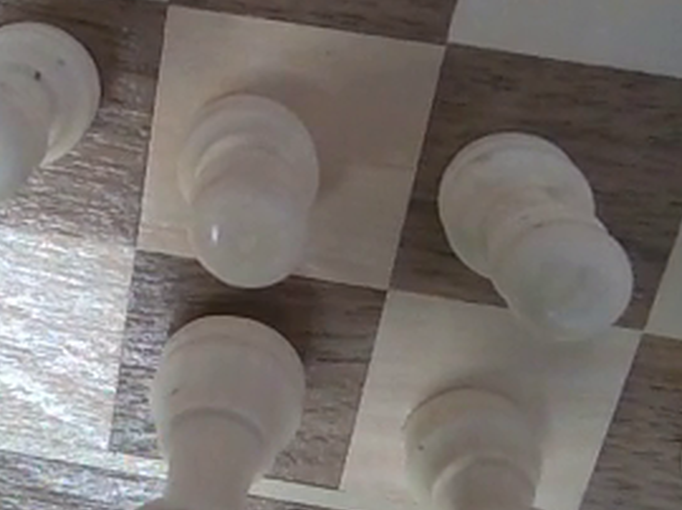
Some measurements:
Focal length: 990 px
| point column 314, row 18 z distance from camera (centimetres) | 10.8 |
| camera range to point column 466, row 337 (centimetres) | 12.4 |
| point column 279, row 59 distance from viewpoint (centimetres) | 11.0 |
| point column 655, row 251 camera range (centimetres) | 12.1 |
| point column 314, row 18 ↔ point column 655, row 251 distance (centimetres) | 4.8 |
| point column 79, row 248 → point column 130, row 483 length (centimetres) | 3.5 |
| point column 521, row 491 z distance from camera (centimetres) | 11.7 |
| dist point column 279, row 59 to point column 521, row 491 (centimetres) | 5.6 |
